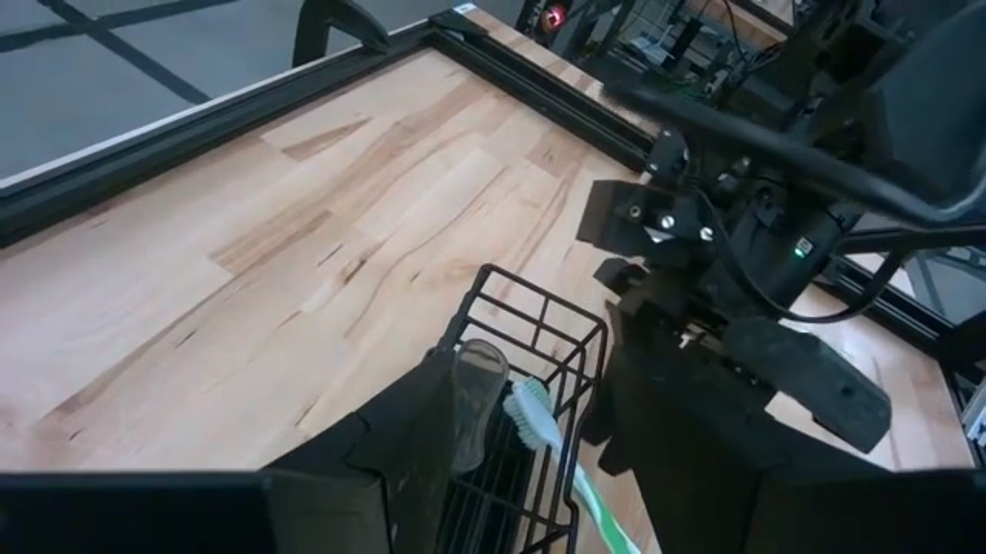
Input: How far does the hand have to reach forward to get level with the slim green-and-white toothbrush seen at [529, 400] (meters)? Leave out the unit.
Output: 0.123
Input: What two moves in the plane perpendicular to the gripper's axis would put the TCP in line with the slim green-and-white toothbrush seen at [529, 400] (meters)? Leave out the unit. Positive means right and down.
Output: 0.006, 0.089
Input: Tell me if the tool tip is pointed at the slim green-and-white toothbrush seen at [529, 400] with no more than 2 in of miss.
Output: No.
